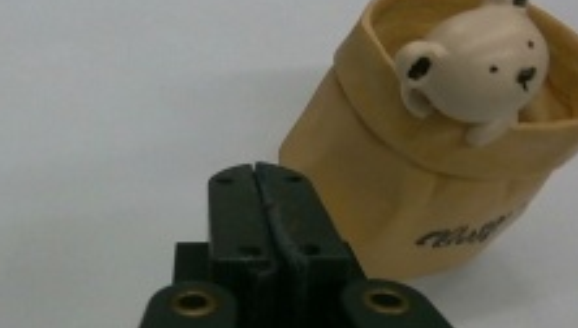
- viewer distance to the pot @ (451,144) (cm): 15.3
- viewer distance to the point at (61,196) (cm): 18.9
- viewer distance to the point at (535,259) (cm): 23.2
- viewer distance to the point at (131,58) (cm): 24.7
